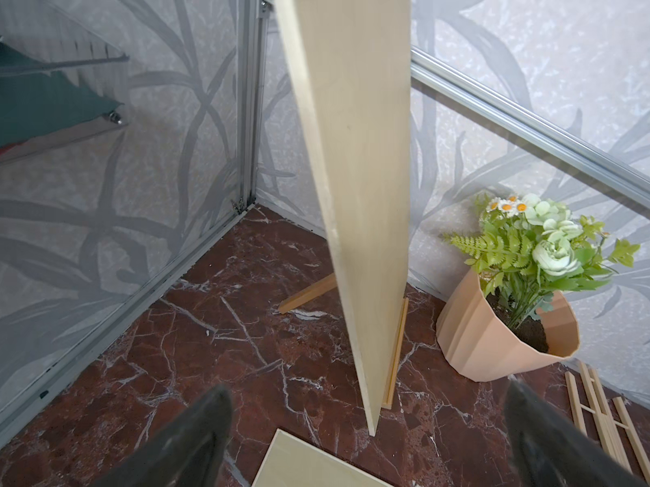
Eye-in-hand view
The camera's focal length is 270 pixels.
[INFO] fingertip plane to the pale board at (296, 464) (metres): 0.139
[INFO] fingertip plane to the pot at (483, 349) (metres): 0.271
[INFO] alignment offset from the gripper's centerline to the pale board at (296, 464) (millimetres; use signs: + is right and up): [-94, -328]
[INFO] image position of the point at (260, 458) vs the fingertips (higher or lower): lower
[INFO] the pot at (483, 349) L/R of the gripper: right
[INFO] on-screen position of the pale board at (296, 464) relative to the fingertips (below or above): below
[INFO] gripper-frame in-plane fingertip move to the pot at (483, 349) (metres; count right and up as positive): [0.197, -0.270]
